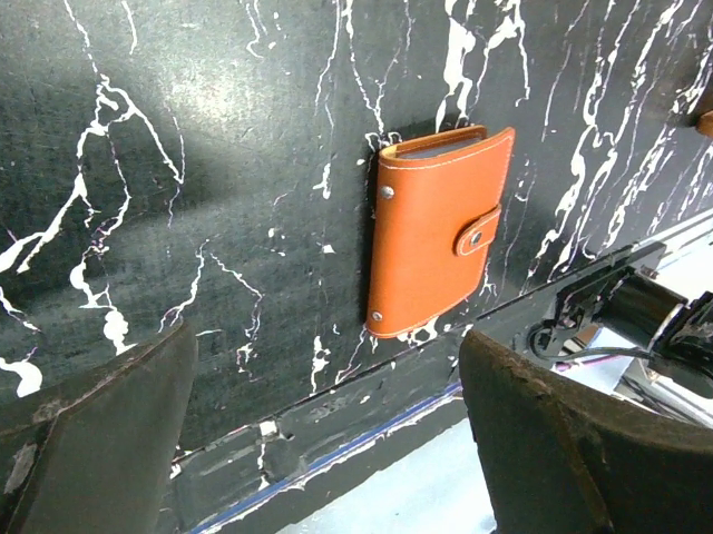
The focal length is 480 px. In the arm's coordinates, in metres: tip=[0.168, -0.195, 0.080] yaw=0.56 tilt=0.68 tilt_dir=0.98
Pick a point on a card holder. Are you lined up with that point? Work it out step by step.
Card holder: at (442, 169)
Where the gripper would land, going straight down: (228, 240)
Error right in the picture ≈ 0.093 m
Error up in the picture ≈ 0.015 m
Picture right, in the arm's axes = (cos(yaw), sin(yaw)) = (cos(0.56), sin(0.56)) = (0.847, 0.531)
Picture up, in the arm's axes = (-sin(yaw), cos(yaw)) = (-0.531, 0.847)
Move = error right × picture right + error up × picture up = 0.093 × (0.847, 0.531) + 0.015 × (-0.531, 0.847) = (0.071, 0.062) m
New position = tip + move = (0.168, -0.195) + (0.071, 0.062) = (0.239, -0.133) m
Length of the move = √(0.071² + 0.062²) = 0.094 m
Lined up (within 0.02 m)? 0.094 ≥ 0.02, so no
